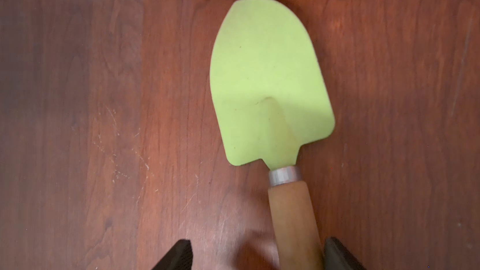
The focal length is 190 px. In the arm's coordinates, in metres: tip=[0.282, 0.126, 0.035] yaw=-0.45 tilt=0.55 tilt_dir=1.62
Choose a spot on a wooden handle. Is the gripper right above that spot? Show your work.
Wooden handle: at (296, 234)
Where the gripper would land: (273, 227)
Error right in the picture ≈ 0.017 m
Error up in the picture ≈ 0.011 m (measured parallel to the ground, though from here the point appears below the landing spot)
Picture right, in the arm's axes = (cos(yaw), sin(yaw)) = (cos(-0.45), sin(-0.45)) = (0.900, -0.435)
Picture up, in the arm's axes = (-sin(yaw), cos(yaw)) = (0.435, 0.900)
Move = error right × picture right + error up × picture up = 0.017 × (0.900, -0.435) + 0.011 × (0.435, 0.900) = (0.020, 0.003) m
New position = tip + move = (0.282, 0.126) + (0.020, 0.003) = (0.302, 0.129) m
Distance to move = √(0.020² + 0.003²) = 0.02022 m
Lined up (within 0.02 m)? 0.02022 ≥ 0.02, so no
